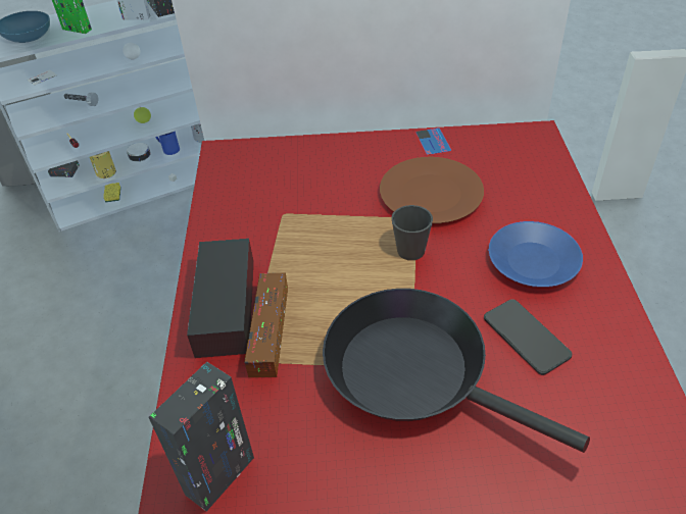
**Now determine: the box near <222, 299> or the spot at pixel <268, 39>, which is farther from the camera?**
spot at pixel <268, 39>

**Which sits in front relative to the camera, the plate near <535, 254> or the card near <433, 141>?**
plate

**Need to know if the spot at pixel <11, 117> is further from the camera than the spot at pixel <400, 240>. Reply YES or NO.**
YES.

